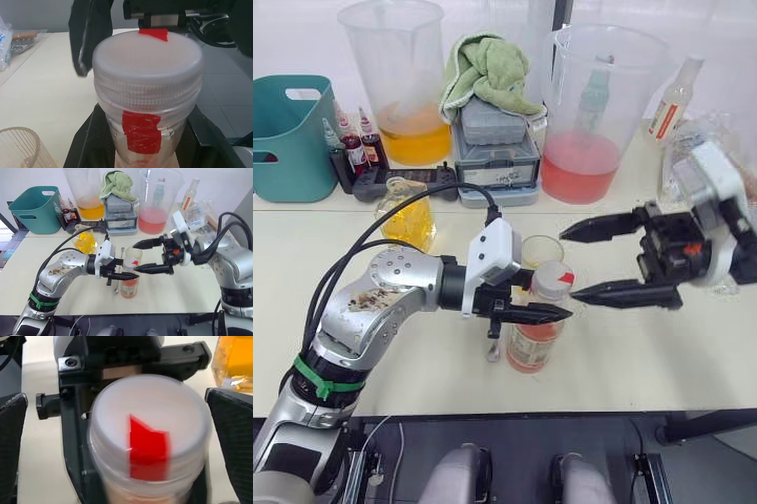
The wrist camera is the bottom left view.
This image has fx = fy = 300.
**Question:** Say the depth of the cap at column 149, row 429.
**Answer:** Looks like 0.087 meters.

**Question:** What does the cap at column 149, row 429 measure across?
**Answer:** 0.035 meters or so.

